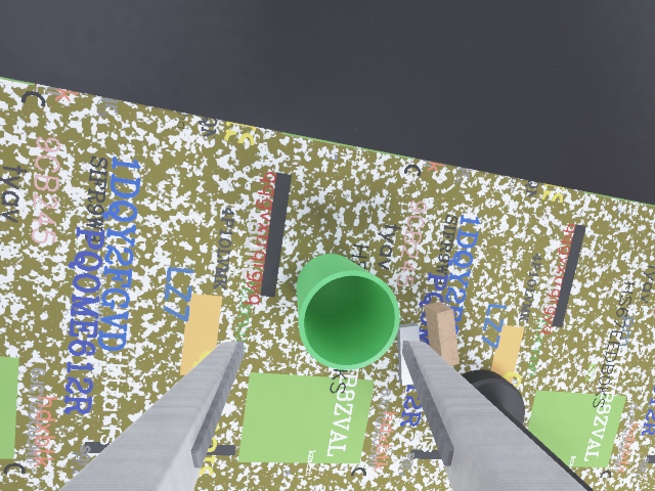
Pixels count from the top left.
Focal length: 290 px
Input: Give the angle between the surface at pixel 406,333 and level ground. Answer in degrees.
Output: 0
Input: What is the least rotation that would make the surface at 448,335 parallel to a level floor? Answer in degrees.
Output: 0
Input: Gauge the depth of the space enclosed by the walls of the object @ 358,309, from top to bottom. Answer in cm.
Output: 8.5
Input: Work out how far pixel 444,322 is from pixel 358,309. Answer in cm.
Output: 8.3
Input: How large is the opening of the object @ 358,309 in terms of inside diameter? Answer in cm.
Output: 6.1
